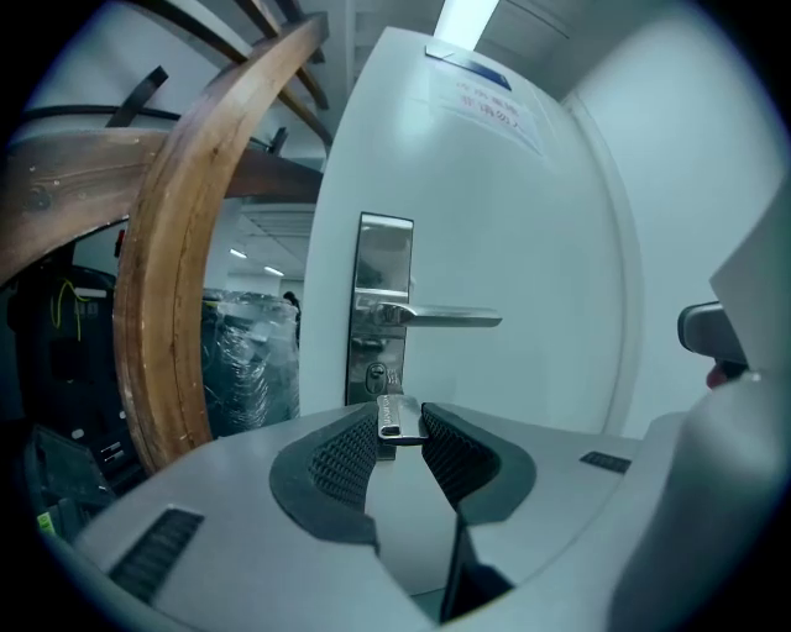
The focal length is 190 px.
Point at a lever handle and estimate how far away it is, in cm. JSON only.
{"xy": [415, 319], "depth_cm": 15.7}
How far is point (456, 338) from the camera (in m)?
0.239
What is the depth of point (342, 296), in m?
0.207
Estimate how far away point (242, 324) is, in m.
0.638
